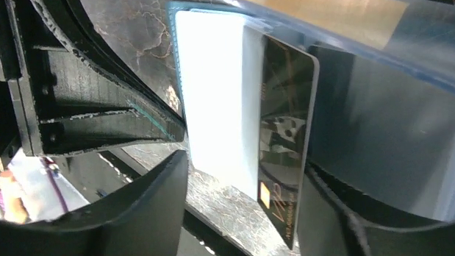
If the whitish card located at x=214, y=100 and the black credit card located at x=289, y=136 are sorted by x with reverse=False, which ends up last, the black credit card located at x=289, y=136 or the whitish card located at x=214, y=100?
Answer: the black credit card
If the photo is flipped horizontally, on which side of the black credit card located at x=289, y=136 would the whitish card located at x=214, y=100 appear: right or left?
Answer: right
